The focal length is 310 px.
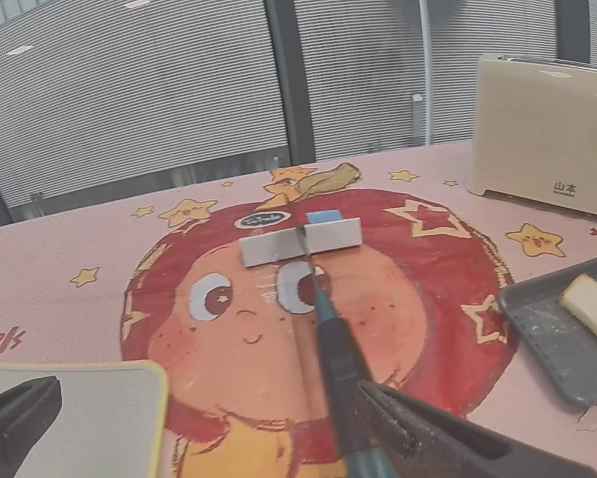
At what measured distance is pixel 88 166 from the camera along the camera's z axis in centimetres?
108.6

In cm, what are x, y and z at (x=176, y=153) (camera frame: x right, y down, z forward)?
(-47.1, -34.1, 115.2)

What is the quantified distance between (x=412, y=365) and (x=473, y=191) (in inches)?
10.86

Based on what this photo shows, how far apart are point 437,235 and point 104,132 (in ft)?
3.983

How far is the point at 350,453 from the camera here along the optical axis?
0.118 meters

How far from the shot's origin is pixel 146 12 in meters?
0.869

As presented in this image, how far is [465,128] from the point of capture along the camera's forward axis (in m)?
1.294

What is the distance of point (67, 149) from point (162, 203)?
96.8cm

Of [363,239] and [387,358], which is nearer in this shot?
[387,358]

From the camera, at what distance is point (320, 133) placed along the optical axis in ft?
3.858

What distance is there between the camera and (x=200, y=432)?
0.555ft

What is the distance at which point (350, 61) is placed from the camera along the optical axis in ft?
3.506

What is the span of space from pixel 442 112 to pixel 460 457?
1417 mm

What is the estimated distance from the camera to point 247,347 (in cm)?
22.7

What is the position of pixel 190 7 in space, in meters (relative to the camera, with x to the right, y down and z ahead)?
(-0.333, -0.819, 0.904)

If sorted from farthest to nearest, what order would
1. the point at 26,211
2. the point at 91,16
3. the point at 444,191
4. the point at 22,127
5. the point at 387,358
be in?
the point at 26,211
the point at 22,127
the point at 91,16
the point at 444,191
the point at 387,358

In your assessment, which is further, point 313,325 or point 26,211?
point 26,211

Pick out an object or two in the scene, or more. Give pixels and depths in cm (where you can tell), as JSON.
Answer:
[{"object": "plate", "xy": [550, 336]}, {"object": "knife", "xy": [347, 395], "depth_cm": 13.6}]
